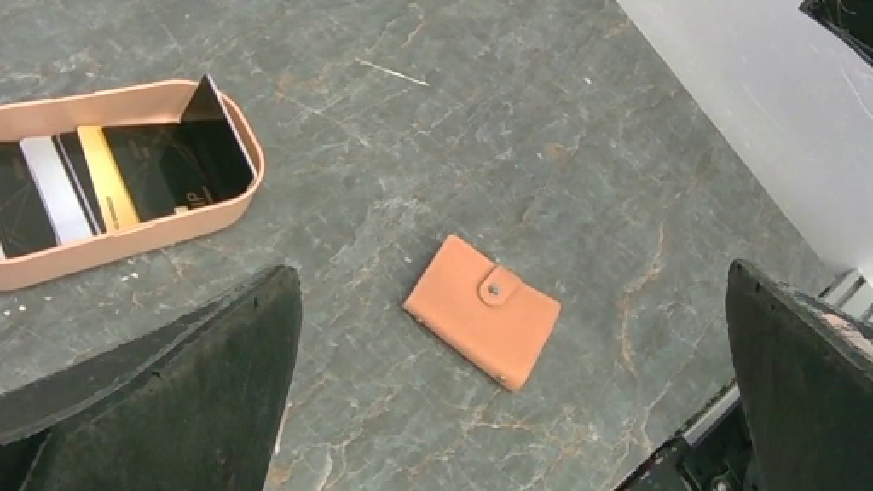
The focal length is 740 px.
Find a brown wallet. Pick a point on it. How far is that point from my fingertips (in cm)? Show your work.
Where the fingertips would meet: pixel (509, 280), depth ≈ 14.9 cm
Brown wallet: pixel (490, 314), depth ≈ 54.7 cm
Ahead = object depth − fingertip depth = 54.7 − 14.9 = 39.8 cm
Right of the fingertips ≈ -2.0 cm
Down from the fingertips ≈ 7.5 cm
Distance = √(ahead² + right² + down²) = √(39.8² + (-2.0)² + 7.5²) = 40.5 cm
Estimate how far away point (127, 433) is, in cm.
8.3
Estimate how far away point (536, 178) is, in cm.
67.5
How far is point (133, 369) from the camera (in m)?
0.091
